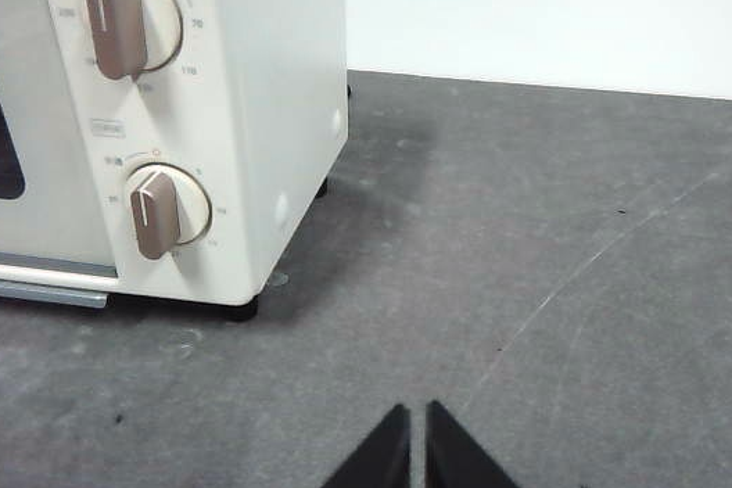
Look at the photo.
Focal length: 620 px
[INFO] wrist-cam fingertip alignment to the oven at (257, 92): 65 mm to the left, 48 mm up
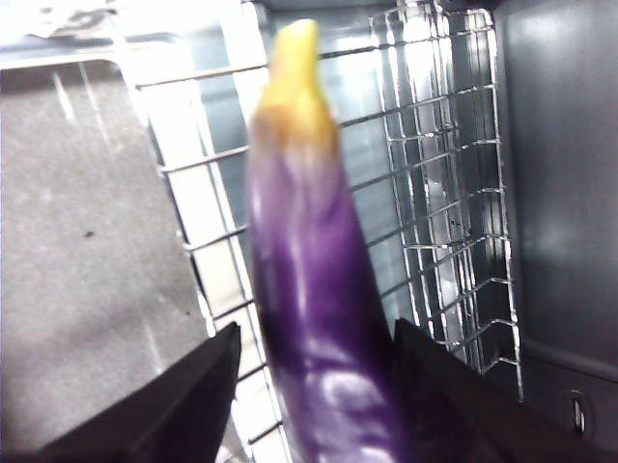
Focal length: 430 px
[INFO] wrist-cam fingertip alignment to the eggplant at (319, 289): 0 mm to the left, 17 mm up
